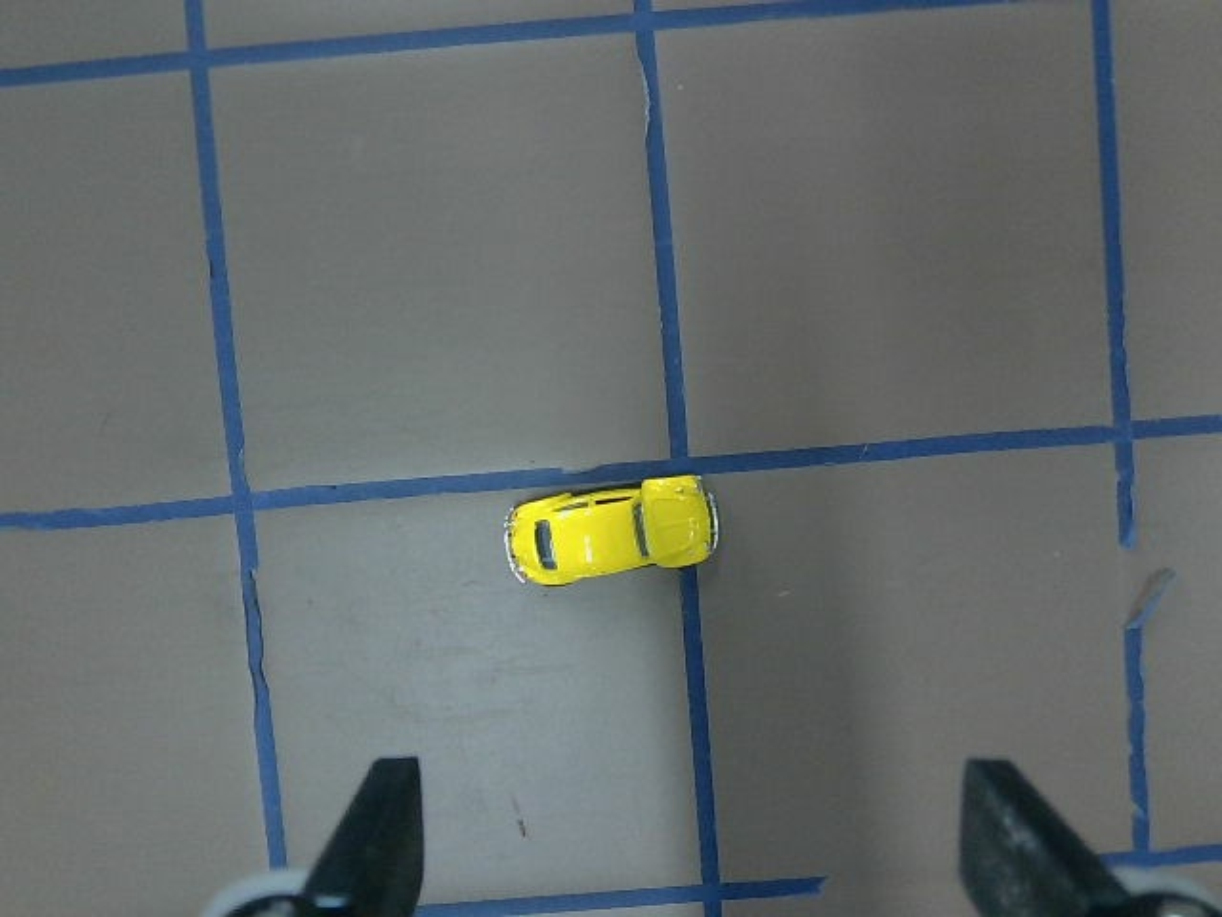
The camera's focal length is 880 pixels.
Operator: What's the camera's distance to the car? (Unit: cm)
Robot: 44.4 centimetres
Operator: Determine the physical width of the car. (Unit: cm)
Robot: 4.3 centimetres
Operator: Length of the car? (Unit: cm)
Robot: 11.2 centimetres
